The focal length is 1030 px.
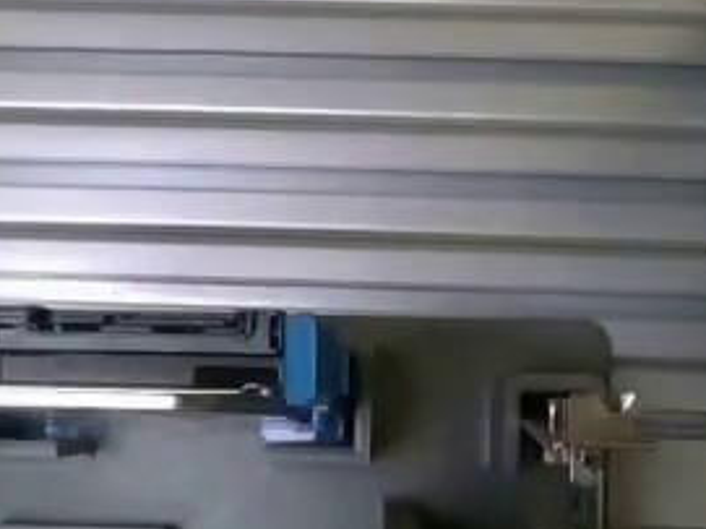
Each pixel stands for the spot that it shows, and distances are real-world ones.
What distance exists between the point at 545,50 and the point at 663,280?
88mm

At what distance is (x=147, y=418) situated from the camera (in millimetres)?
338

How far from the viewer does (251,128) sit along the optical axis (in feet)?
1.18

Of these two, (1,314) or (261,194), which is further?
(261,194)

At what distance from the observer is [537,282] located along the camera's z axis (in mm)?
348

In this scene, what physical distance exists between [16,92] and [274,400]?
0.22 metres

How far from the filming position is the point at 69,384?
0.19 m

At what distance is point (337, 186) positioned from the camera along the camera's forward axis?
14.03 inches

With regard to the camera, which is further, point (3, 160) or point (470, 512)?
point (3, 160)

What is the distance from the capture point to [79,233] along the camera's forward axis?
35.8 cm

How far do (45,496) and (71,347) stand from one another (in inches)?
6.35

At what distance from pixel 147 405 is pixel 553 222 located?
19.6cm

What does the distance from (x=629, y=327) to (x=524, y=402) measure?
6.2cm

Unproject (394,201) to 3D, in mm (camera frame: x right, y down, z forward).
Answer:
(14, -21, 354)

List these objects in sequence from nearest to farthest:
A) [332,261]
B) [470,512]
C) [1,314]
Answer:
[1,314]
[470,512]
[332,261]

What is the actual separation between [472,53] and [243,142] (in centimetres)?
8.4

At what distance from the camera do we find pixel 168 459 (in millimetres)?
336

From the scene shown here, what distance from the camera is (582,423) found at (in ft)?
0.73

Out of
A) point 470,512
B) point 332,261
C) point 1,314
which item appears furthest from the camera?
point 332,261

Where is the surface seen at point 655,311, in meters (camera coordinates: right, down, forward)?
(0.102, 0.016, 0.345)

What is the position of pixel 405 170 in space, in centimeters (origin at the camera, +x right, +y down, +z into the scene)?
(1.8, -3.1, 35.6)

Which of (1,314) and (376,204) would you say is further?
(376,204)

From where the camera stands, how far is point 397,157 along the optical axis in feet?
1.17
